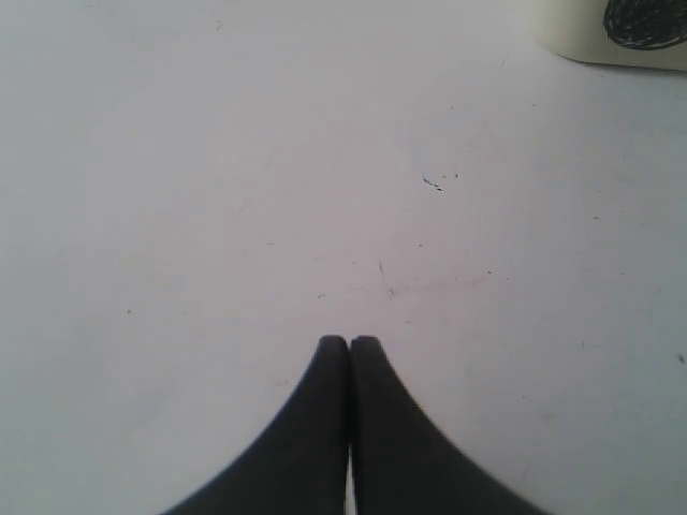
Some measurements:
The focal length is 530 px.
Estimate how far from the lens point (305, 119) is. -> 14.2 in
Distance of point (233, 269) from camera < 4.5 in? True or false? -> False
i need the depth for point (172, 443) -> 8.5 in
